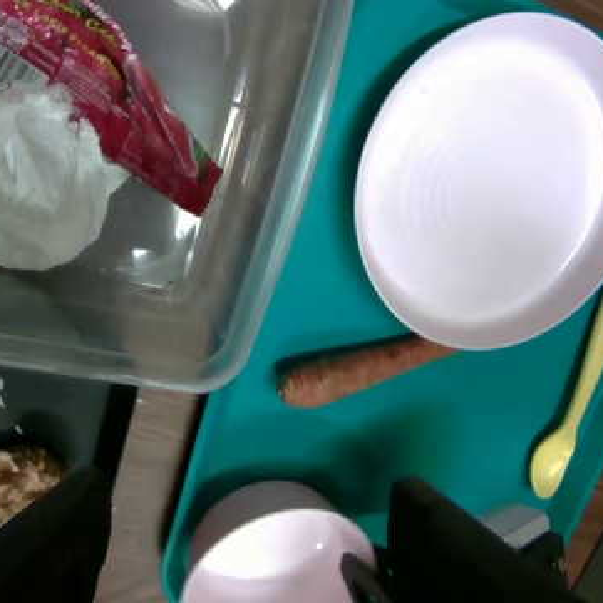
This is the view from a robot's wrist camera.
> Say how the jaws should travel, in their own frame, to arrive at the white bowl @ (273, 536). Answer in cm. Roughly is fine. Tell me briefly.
Shift 2 cm right, 22 cm down and 18 cm forward.
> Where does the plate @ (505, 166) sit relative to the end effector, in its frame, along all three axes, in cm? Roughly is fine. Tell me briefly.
Approximately 15 cm right, 0 cm up and 26 cm forward.
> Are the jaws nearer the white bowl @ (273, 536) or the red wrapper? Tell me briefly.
It's the red wrapper.
